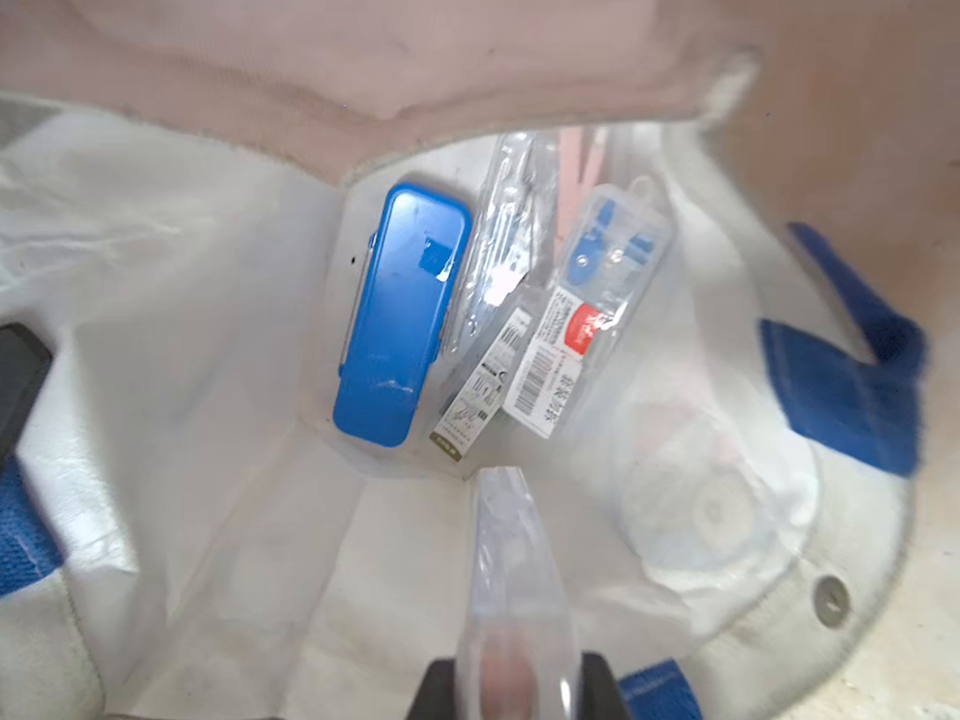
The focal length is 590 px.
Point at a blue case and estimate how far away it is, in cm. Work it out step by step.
Location: (420, 239)
Endpoints: (364, 440), (433, 193)
Apparent size = sqrt((433 - 364)**2 + (440 - 193)**2) = 256 px
Physical size ~ 14.2 cm
Distance from the camera = focal length * physical size / apparent size = 590 * 14.2 / 256 = 32.7 cm
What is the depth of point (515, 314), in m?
0.321
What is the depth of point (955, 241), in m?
0.202
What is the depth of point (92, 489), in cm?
19.6
